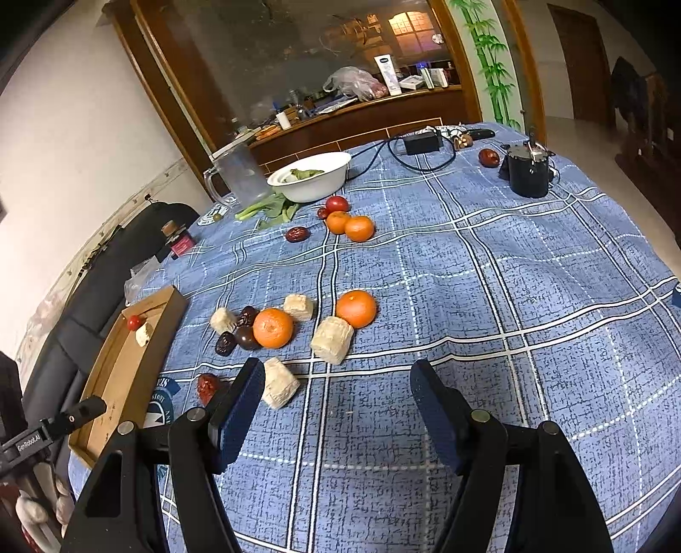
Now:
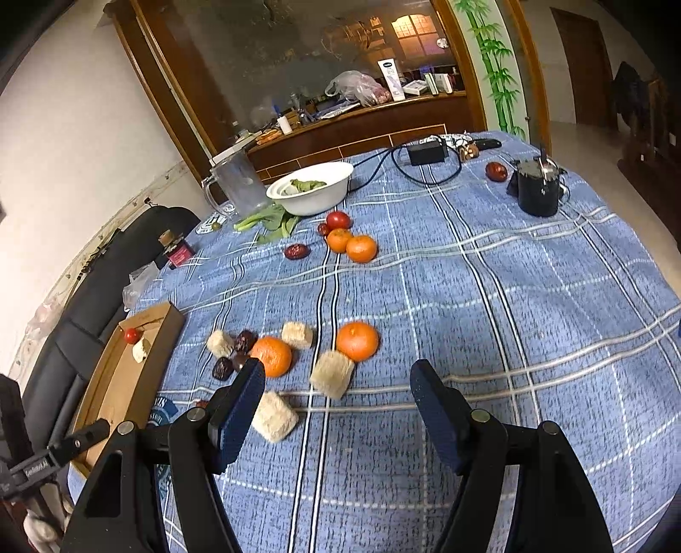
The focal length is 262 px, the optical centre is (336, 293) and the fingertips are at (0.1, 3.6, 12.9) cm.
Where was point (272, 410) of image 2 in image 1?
[274, 373]
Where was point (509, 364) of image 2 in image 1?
[503, 327]
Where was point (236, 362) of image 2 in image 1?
[239, 335]
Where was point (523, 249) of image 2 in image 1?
[514, 225]
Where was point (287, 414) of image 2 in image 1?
[288, 377]
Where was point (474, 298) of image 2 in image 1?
[467, 269]
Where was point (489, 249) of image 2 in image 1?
[481, 225]
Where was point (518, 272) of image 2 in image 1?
[510, 245]
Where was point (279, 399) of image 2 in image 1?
[281, 364]
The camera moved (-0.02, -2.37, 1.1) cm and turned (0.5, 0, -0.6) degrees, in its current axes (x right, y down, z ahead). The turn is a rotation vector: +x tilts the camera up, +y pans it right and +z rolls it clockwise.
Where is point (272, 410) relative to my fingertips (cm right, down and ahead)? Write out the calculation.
Match in image 1: (274, 373)
Lens distortion: too large to triangulate
Depth: about 17.2 cm
Right of the camera: about -4.7 cm
Down from the camera: about 8.4 cm
Offset = (right, down, depth) - fingertips = (-4.7, 8.4, 17.2) - (0.1, 3.6, 12.9) = (-4.8, 4.8, 4.3) cm
Between the fingers? no
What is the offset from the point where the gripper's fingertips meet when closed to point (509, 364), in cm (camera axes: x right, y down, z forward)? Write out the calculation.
Match in image 1: (503, 327)
Lens distortion: too large to triangulate
Depth: about 15.4 cm
Right of the camera: about 12.5 cm
Down from the camera: about 5.1 cm
Offset = (right, down, depth) - fingertips = (12.5, 5.1, 15.4) - (0.1, 3.6, 12.9) = (12.4, 1.5, 2.5) cm
Between the fingers? no
